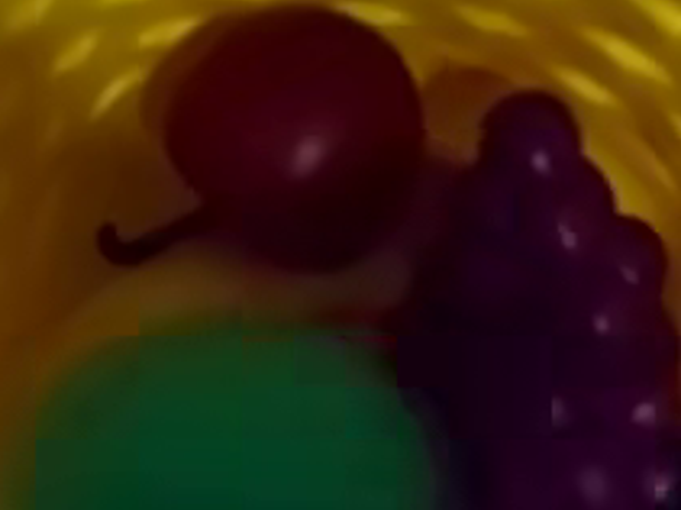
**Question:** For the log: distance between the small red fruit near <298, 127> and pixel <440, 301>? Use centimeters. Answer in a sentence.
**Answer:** The Euclidean distance from the small red fruit near <298, 127> to pixel <440, 301> measures 4.1 cm.

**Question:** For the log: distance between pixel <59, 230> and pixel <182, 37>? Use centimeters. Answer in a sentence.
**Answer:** The Euclidean distance from pixel <59, 230> to pixel <182, 37> measures 4.5 cm.

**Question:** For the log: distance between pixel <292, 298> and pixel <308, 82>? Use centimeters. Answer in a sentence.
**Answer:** The Euclidean distance from pixel <292, 298> to pixel <308, 82> measures 4.3 cm.

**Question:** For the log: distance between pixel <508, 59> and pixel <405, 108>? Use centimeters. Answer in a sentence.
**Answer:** The Euclidean distance from pixel <508, 59> to pixel <405, 108> measures 2.3 cm.

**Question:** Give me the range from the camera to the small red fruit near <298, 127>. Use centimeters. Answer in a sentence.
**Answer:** Along the camera's viewing axis, the small red fruit near <298, 127> is 23.1 cm out.

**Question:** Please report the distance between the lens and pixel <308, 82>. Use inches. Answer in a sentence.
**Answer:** From the viewpoint of this photo, pixel <308, 82> is 9.1 in away.

